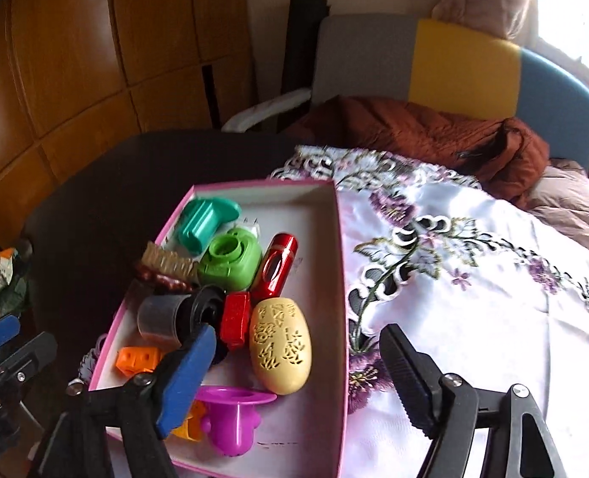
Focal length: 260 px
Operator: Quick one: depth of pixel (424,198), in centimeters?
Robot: 32.4 cm
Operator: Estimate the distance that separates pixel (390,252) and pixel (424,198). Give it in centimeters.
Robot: 12.5 cm
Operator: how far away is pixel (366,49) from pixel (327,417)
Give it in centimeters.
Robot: 101.7 cm
